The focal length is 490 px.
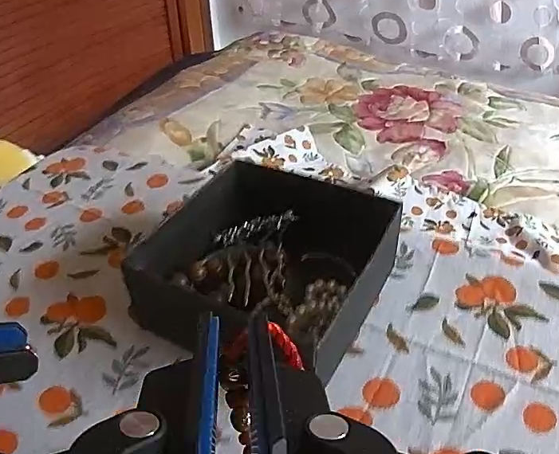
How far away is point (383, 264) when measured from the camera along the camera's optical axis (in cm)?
30.0

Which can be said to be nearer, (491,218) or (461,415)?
(461,415)

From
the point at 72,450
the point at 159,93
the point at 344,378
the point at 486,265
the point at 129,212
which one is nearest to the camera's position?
the point at 72,450

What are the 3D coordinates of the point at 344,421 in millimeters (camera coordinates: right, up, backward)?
(12, -35, -82)

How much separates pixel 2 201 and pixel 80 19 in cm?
78.5

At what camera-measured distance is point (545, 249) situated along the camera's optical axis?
0.703m

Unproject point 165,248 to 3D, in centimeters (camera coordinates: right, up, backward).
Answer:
(-7.2, -1.4, -30.4)

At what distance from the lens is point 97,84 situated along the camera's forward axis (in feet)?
3.757

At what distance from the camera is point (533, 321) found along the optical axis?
29.3 cm

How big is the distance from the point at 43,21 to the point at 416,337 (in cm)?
102.4

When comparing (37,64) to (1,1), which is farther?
(37,64)

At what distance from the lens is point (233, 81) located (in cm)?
120.7

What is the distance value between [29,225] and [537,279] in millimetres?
418

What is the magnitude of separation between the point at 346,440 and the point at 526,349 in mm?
248

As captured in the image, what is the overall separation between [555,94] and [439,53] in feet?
1.781

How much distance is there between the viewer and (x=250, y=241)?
1.138 feet

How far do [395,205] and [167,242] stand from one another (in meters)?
0.146

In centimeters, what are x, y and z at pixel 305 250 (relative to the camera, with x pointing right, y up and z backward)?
(1.8, -1.6, -34.1)

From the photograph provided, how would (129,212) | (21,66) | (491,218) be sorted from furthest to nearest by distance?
(21,66)
(491,218)
(129,212)

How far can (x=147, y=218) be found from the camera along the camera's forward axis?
39.8 centimetres

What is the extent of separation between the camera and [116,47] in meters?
1.161

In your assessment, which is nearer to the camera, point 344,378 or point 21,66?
point 344,378

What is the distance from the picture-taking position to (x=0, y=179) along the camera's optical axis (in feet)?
2.002
